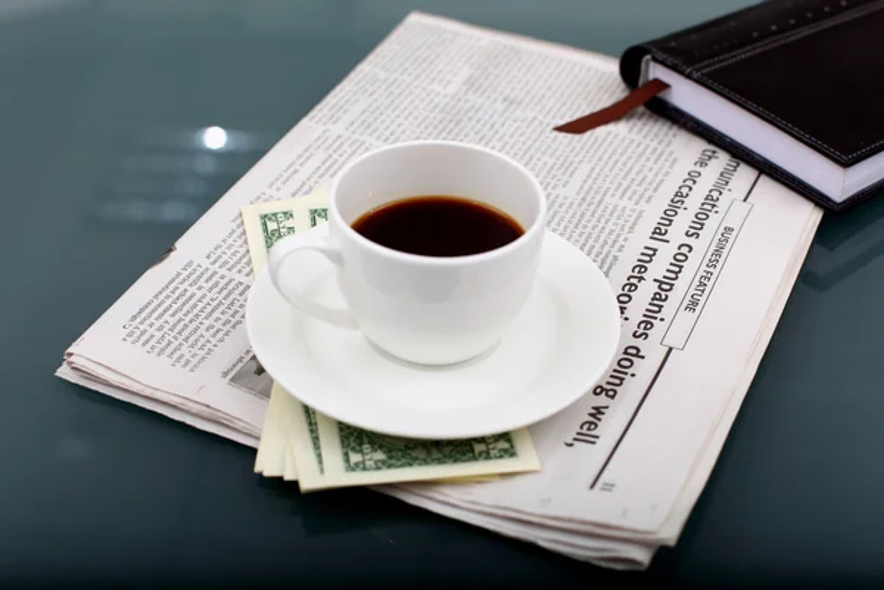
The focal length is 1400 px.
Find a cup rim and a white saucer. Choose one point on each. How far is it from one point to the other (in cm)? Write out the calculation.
Cup rim: pixel (441, 260), depth ≈ 43.4 cm
White saucer: pixel (455, 391), depth ≈ 46.3 cm
Offset in the image plane ≈ 4.3 cm
Depth offset = 46.3 - 43.4 = 2.9 cm
Total distance = sqrt(offset in the image plane^2 + depth offset^2) = sqrt(4.3^2 + 2.9^2) = 5.2 cm
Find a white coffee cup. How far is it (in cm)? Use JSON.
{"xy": [413, 280], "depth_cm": 43.9}
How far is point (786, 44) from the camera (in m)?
0.63
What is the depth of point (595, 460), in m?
0.46
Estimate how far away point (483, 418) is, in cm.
44.5
